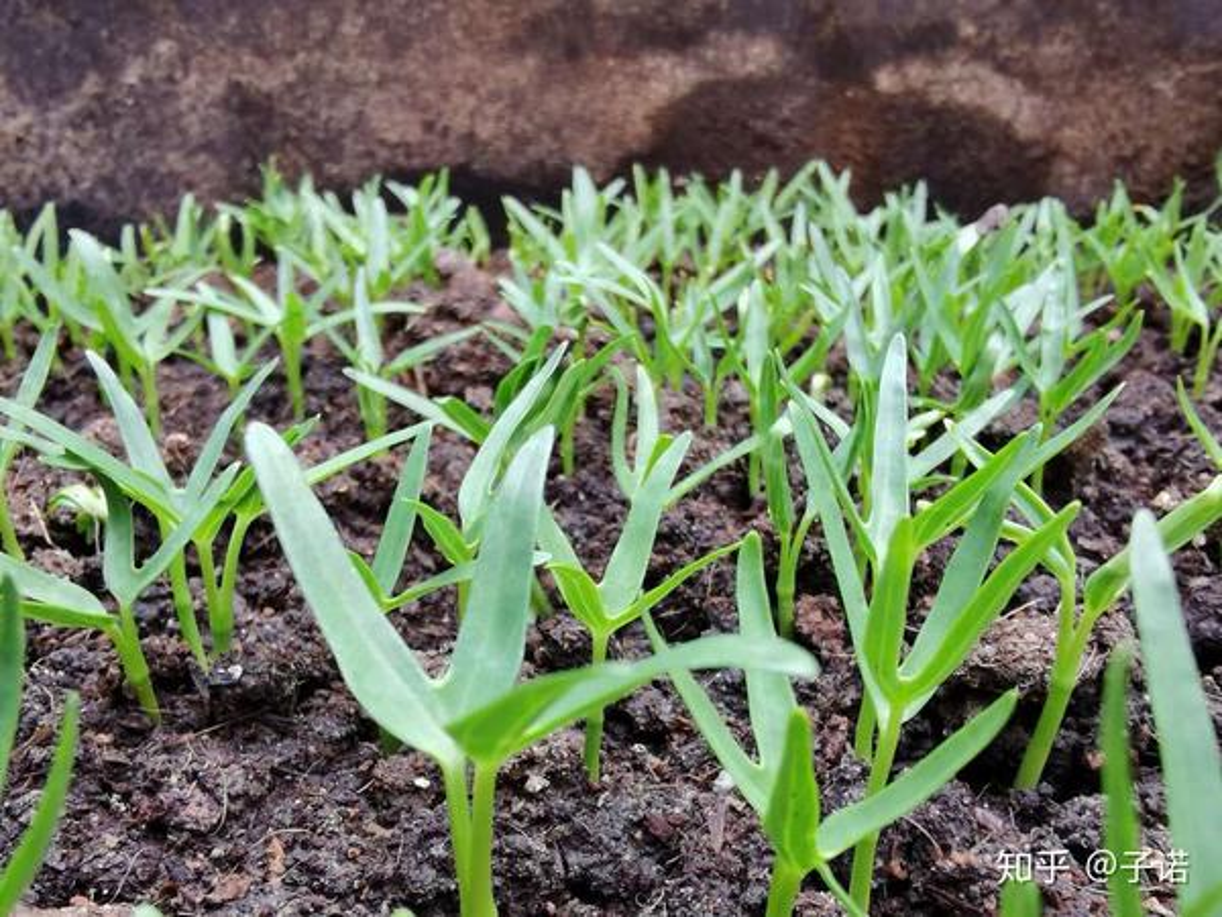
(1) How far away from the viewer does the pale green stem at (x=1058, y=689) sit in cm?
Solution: 23.9
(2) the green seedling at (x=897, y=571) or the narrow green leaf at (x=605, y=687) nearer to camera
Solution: narrow green leaf
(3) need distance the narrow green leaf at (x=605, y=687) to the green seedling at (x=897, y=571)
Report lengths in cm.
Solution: 5.0
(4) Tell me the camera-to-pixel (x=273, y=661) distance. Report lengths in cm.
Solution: 26.1
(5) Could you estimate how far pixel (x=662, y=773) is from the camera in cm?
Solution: 24.9
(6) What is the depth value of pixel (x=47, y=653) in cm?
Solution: 27.6
